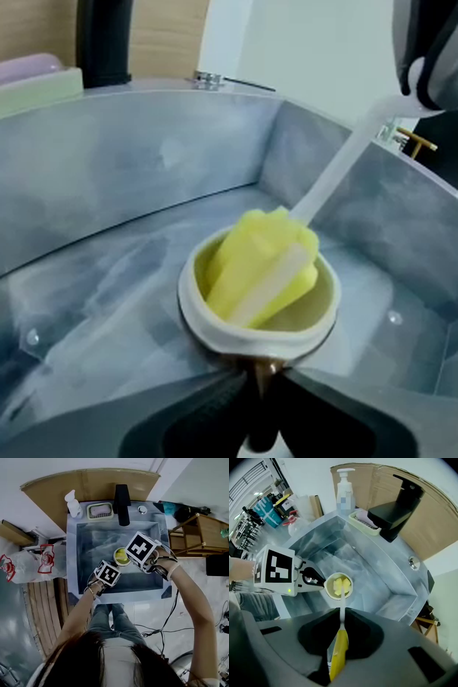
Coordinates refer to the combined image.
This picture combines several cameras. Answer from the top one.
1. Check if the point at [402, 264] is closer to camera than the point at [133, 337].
no
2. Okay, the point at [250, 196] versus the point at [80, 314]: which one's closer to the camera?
point at [80, 314]
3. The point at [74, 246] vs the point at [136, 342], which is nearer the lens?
point at [136, 342]
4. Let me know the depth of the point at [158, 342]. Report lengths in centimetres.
15.2
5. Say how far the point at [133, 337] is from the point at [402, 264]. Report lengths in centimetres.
28.7
